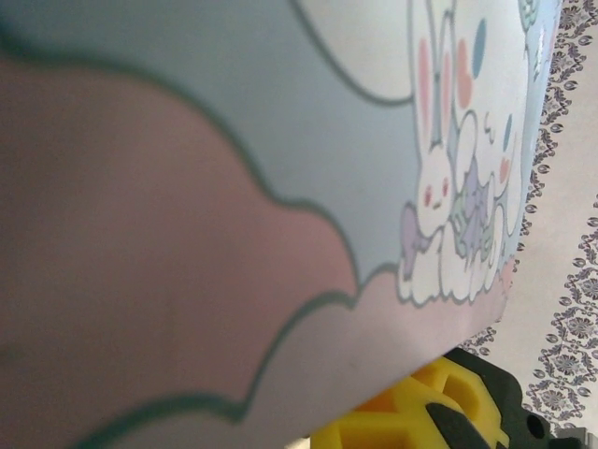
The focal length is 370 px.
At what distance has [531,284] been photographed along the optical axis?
550 mm

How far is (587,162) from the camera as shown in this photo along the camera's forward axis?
1.664 ft

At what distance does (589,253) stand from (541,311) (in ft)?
0.34

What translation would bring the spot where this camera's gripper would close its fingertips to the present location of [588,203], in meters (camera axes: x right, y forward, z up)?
(0.413, 0.415, 0.068)

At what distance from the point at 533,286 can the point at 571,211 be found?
12.1 centimetres

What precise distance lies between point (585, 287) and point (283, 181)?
0.63 meters

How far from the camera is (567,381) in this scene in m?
0.53

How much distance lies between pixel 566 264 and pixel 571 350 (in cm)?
12.5

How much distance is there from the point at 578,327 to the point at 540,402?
0.424 feet

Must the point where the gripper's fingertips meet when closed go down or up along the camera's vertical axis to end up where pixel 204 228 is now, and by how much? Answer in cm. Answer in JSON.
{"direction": "up", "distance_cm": 3.4}

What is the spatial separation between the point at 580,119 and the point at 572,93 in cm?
3.9

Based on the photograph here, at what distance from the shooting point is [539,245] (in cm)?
54.2

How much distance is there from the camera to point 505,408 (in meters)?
0.11

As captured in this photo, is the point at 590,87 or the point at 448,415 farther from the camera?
the point at 590,87

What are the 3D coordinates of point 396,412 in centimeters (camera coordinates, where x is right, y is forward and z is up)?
(1.7, 6.1, -3.1)

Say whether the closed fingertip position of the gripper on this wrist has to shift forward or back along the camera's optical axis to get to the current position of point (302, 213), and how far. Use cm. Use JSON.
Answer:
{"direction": "back", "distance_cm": 3.9}

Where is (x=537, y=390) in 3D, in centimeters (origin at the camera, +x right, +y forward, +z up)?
(37.1, 55.1, -24.7)

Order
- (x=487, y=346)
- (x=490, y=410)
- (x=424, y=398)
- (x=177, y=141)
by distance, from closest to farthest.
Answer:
(x=177, y=141) → (x=424, y=398) → (x=490, y=410) → (x=487, y=346)

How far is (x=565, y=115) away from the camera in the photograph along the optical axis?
51.8 cm

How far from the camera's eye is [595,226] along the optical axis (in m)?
0.51

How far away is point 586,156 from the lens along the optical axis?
1.665 feet

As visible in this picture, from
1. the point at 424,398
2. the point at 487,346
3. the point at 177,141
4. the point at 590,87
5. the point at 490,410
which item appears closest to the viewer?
the point at 177,141

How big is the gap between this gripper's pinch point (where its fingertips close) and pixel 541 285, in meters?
0.58

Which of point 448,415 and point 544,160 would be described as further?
point 544,160

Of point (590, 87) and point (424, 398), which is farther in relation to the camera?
point (590, 87)

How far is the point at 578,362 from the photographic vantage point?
522mm

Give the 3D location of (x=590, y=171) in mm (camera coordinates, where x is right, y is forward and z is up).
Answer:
(415, 505, 78)
